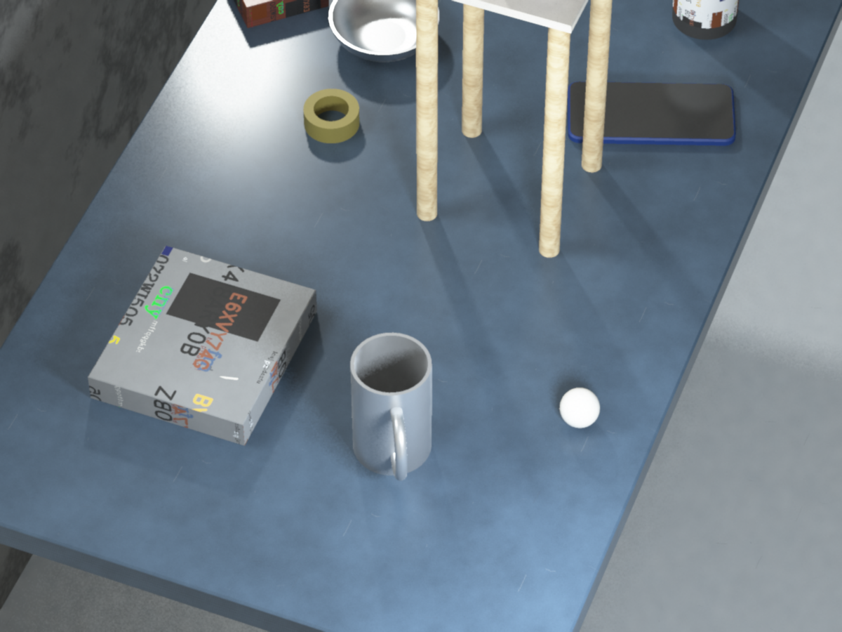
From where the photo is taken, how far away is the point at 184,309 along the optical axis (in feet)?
8.46

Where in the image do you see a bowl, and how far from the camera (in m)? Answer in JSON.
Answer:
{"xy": [375, 28], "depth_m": 2.834}

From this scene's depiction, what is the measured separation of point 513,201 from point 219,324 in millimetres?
305

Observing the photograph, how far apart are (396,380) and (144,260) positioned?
0.937 ft

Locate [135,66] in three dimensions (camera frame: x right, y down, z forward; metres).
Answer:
(-0.309, -0.270, 3.291)

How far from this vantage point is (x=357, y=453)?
98.63 inches

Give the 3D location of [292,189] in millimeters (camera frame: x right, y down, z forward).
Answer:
(-114, -112, 2707)

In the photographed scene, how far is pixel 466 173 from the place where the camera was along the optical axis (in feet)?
8.92

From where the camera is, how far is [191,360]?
2.54m

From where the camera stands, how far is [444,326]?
260.4 centimetres

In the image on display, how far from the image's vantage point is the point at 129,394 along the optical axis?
252.8 centimetres

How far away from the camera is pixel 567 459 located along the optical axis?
251.1cm

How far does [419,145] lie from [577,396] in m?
0.27

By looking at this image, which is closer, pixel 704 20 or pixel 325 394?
pixel 325 394

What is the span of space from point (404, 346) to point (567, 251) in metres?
0.25

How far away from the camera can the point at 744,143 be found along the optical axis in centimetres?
274.3

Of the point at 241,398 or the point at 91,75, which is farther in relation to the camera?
the point at 91,75

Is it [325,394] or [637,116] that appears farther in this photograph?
[637,116]
